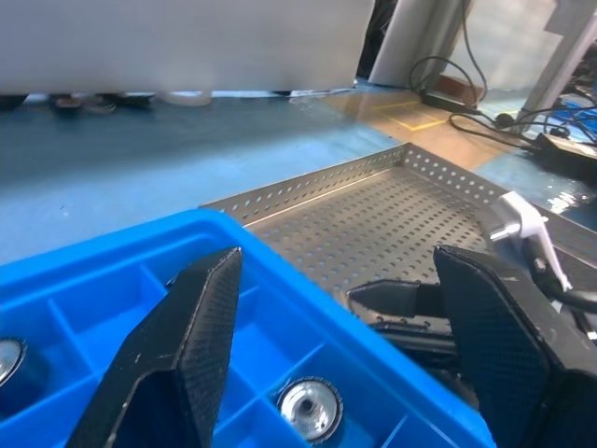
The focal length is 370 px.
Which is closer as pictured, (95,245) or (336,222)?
(95,245)

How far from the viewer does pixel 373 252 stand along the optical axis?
1.198ft

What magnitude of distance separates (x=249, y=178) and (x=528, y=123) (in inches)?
30.22

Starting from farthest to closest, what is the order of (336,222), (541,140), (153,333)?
(541,140)
(336,222)
(153,333)

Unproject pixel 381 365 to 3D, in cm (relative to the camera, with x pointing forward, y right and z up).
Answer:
(19.1, 4.3, -7.2)

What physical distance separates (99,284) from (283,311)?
0.352 ft

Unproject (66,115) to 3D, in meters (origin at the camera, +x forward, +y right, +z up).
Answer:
(0.455, -0.295, 0.141)

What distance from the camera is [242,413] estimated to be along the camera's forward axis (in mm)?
170

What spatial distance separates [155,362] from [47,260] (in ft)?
0.544

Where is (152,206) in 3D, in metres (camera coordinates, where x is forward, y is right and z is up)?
(0.338, -0.137, 0.019)

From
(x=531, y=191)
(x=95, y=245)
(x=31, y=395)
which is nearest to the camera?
(x=31, y=395)

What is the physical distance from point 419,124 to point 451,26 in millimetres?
440

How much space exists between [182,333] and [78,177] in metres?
0.351

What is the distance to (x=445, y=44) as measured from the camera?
1.055m

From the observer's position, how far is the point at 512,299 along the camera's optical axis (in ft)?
0.234

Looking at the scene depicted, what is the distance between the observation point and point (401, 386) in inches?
7.30

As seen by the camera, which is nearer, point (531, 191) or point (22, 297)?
point (22, 297)

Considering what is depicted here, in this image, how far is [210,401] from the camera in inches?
2.93

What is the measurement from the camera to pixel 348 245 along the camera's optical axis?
367 millimetres

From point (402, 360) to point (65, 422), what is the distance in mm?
162

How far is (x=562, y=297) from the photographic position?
0.182m

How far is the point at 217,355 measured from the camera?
8.1 cm

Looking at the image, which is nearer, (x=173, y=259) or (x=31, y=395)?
(x=31, y=395)
